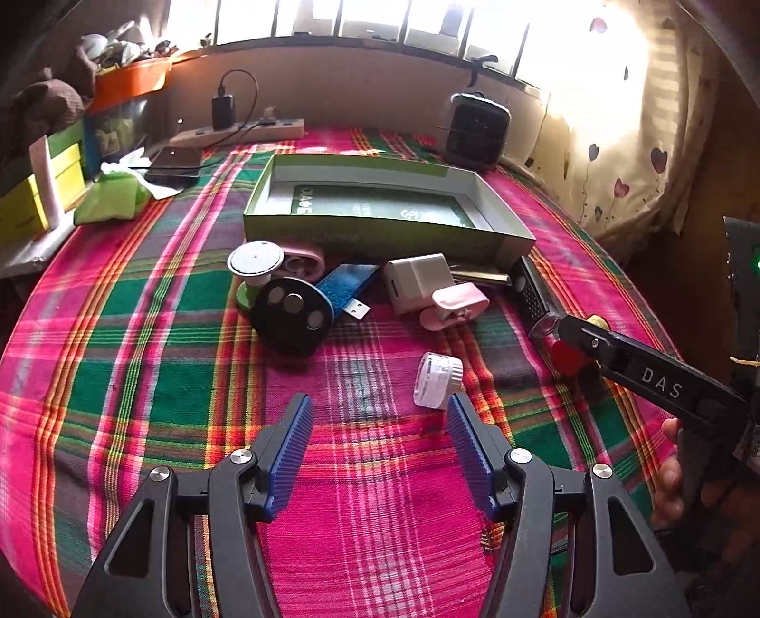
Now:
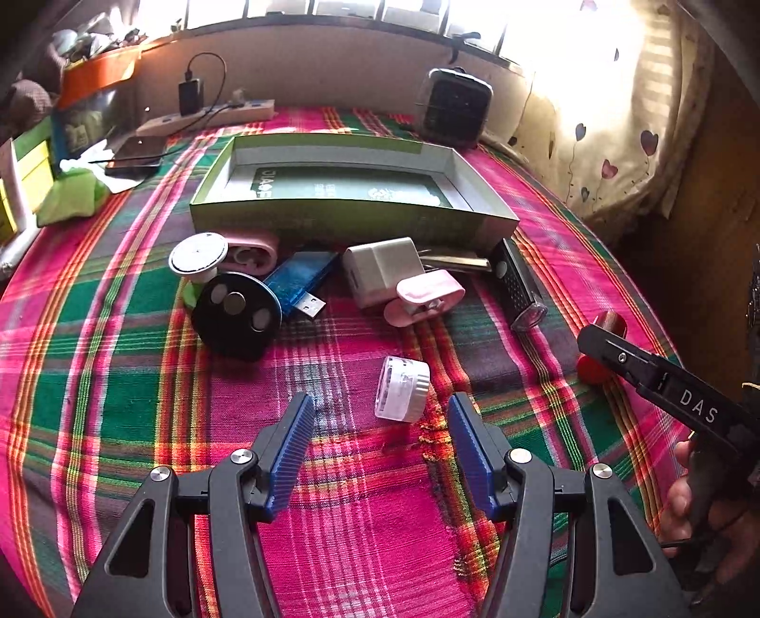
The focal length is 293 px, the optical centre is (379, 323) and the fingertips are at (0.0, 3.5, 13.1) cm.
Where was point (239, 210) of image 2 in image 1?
[288, 223]
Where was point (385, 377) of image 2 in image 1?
[425, 370]
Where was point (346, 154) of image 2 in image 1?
[378, 176]
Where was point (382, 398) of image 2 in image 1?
[422, 388]
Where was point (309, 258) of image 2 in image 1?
[355, 268]
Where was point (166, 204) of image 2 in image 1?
[210, 213]
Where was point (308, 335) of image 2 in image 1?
[353, 335]
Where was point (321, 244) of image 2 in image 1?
[364, 256]
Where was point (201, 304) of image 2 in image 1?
[259, 304]
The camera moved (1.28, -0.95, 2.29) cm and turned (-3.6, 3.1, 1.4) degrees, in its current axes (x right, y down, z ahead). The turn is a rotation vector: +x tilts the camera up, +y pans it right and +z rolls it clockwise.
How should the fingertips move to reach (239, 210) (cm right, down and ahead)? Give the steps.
Same point in image 1: (288, 223)
Lens distortion: too large to triangulate
Estimated depth: about 15.5 cm
Right of the camera: about -8.5 cm
Down from the camera: about -6.9 cm
From the fingertips = (right, down, depth) - fingertips = (-8.5, -6.9, 15.5) - (0.0, 3.5, 13.1) = (-8.5, -10.4, 2.4) cm
Is that point where the fingertips would close? no
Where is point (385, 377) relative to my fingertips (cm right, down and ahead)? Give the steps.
Same point in image 1: (425, 370)
Lens distortion: small
Corrected for the turn = (425, 370) rotated by (3.6, -3.1, -1.4) degrees = (409, 350)
Disparity in y = 350 - 377 = -27 px
Pixels from centre = 350 - 323 = 27 px
Depth = (focal length * move down - pixels from centre * move ahead) / disparity = (293 * (-0.95) - 27 * 2.29) / (-27) = (-278.35 - 61.83) / (-27) = -340.18 / (-27) = 12.6 cm
Right of the camera = (x - centre x) * depth / focal length = (385 - 379) * 12.6 / 293 = 0.3 cm
Down from the camera = (y - centre y) * depth / focal length = (377 - 323) * 12.6 / 293 = 2.3 cm
From the fingertips = (right, down, depth) - fingertips = (0.3, 2.3, 12.6) - (0.0, 3.5, 13.1) = (0.3, -1.2, -0.5) cm
Is that point where the fingertips would close? maybe
